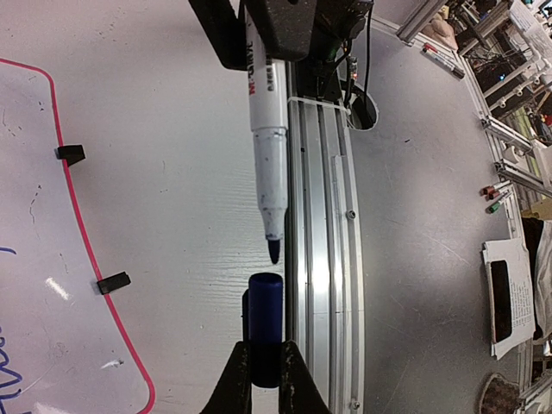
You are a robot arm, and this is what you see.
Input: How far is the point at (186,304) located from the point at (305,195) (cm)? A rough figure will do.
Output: 19
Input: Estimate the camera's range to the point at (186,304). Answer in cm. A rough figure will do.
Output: 29
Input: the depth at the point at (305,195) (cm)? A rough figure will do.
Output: 37
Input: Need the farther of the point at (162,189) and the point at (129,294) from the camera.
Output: point at (162,189)
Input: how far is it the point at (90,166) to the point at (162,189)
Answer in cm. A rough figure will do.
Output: 9
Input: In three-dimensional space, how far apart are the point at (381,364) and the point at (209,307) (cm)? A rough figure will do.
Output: 23
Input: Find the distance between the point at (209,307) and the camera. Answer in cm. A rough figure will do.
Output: 30
